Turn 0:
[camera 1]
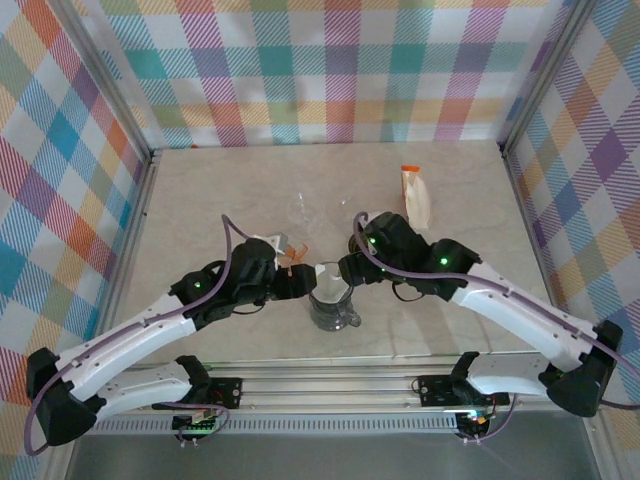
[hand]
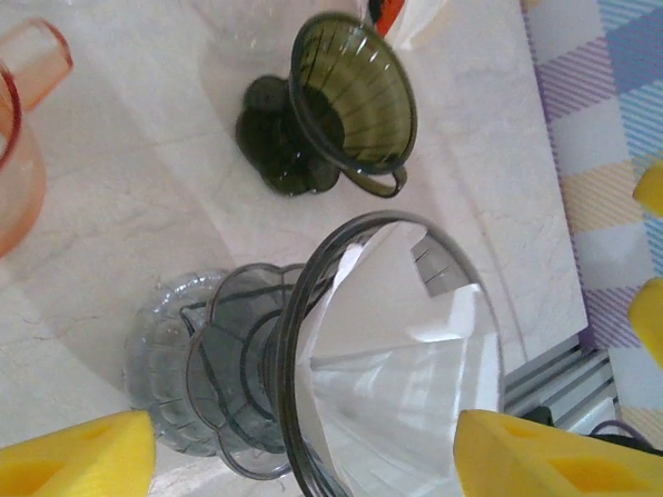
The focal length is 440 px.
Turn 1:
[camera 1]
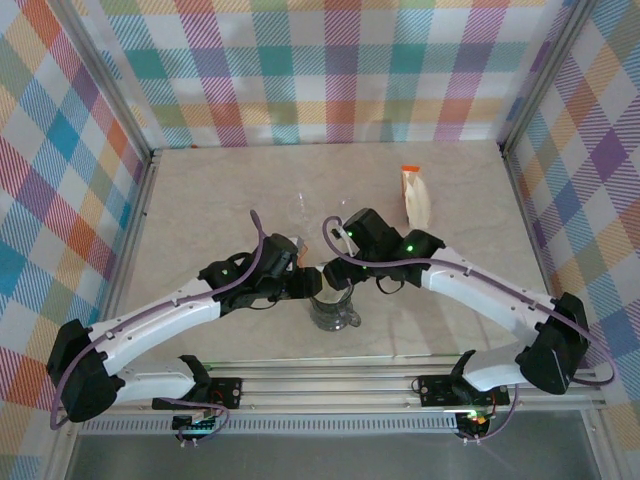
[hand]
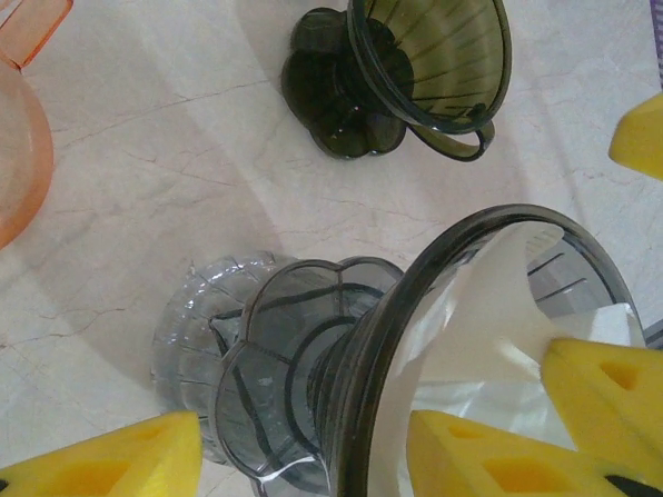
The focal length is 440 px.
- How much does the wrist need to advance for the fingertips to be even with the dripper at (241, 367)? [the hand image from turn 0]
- Roughly 0.08 m
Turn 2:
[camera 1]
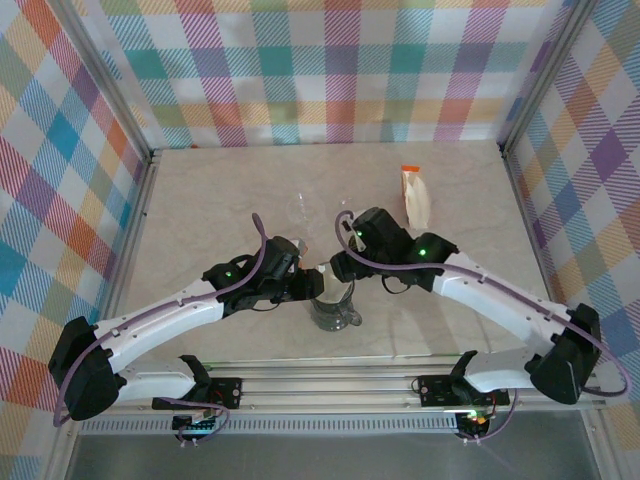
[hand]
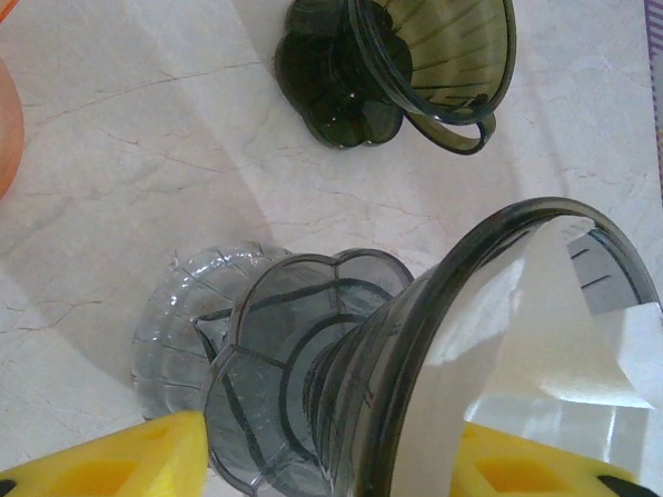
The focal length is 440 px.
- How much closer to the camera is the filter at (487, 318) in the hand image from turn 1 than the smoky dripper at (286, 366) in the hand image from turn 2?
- 0.05 m
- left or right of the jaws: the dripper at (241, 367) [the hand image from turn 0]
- Left
